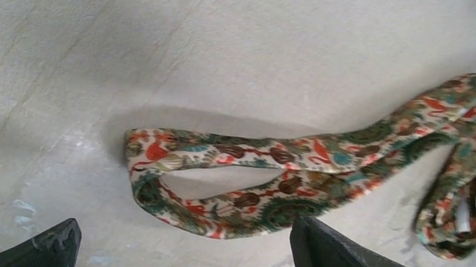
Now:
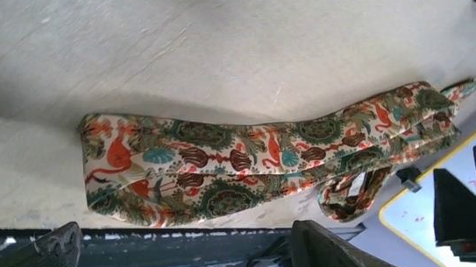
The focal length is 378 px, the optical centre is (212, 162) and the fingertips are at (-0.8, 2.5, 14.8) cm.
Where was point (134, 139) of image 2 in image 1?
[171, 144]
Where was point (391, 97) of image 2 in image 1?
[438, 90]
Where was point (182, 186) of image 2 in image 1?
[239, 207]
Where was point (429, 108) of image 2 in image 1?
out of view
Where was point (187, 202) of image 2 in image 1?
[246, 218]
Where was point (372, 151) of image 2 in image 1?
[435, 136]
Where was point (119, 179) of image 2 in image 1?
[157, 165]
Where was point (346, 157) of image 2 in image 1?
[407, 147]
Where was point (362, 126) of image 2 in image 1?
[413, 117]
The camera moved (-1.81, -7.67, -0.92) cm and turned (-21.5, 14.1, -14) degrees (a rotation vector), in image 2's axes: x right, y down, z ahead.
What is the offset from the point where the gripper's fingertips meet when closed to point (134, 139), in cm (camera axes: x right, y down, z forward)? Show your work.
Match in image 1: (171, 144)
Lens distortion: small
With the camera's turn undone = (171, 144) rotated by (21.5, -14.1, 14) degrees = (89, -38)
Disparity in y = -38 - 139 = -177 px
Pixels from centre = -38 - 162 = -200 px
Depth = (focal length * move down - pixels from centre * move ahead) / disparity = (378 * (-7.67) - (-200) * (-0.92)) / (-177) = (-2899.26 - 184) / (-177) = -3083.26 / (-177) = 17.4 cm
Right of the camera = (x - centre x) * depth / focal length = (134 - 212) * 17.4 / 378 = -3.6 cm
Down from the camera = (y - centre y) * depth / focal length = (139 - 162) * 17.4 / 378 = -1.1 cm
From the fingertips = (right, down, depth) - fingertips = (-3.6, -1.1, 17.4) - (-0.8, 2.5, 14.8) = (-2.8, -3.6, 2.6) cm
Is that point where the fingertips would close? no
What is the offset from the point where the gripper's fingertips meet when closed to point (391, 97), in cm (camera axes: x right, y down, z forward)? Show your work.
Match in image 1: (438, 90)
Lens distortion: small
With the camera's turn undone = (438, 90) rotated by (21.5, -14.1, 14) degrees = (372, -6)
Disparity in y = -6 - 97 = -103 px
Pixels from centre = -6 - 162 = -168 px
Depth = (focal length * move down - pixels from centre * move ahead) / disparity = (378 * (-7.67) - (-168) * (-0.92)) / (-103) = (-2899.26 - 154.56) / (-103) = -3053.82 / (-103) = 29.6 cm
Right of the camera = (x - centre x) * depth / focal length = (391 - 212) * 29.6 / 378 = 14.0 cm
Down from the camera = (y - centre y) * depth / focal length = (97 - 162) * 29.6 / 378 = -5.1 cm
From the fingertips = (right, down, depth) - fingertips = (14.0, -5.1, 29.6) - (-0.8, 2.5, 14.8) = (14.8, -7.6, 14.8) cm
Is that point where the fingertips would close? no
